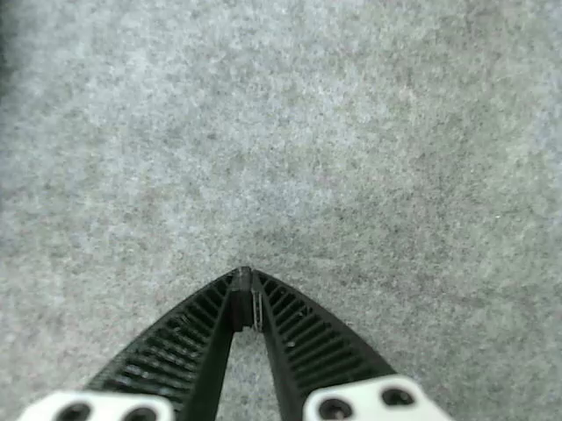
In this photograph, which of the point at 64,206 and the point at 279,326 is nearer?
the point at 279,326

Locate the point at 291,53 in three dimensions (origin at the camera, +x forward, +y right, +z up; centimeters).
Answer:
(12.2, 0.6, 4.7)

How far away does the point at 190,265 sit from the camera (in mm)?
125

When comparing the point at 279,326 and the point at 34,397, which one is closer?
the point at 279,326

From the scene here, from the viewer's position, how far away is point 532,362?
0.130 meters

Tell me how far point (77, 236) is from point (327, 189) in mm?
78

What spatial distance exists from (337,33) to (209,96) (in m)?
0.044

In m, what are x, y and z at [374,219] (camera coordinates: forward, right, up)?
(0.126, 0.032, -0.004)

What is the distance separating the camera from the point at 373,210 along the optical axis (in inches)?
4.94

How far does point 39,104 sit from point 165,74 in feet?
0.128

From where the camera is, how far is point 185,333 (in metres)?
0.096

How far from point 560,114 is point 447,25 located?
0.047 meters

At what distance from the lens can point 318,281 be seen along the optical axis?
126 millimetres

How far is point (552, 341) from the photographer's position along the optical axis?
130mm

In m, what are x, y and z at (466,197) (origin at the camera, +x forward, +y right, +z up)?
(0.126, 0.061, 0.003)

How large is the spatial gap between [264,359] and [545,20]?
0.139m

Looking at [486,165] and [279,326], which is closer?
[279,326]

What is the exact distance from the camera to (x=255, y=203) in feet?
0.407

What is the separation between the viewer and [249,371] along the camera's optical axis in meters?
0.125

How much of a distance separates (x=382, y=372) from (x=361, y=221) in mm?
53

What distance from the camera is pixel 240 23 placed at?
0.121 metres
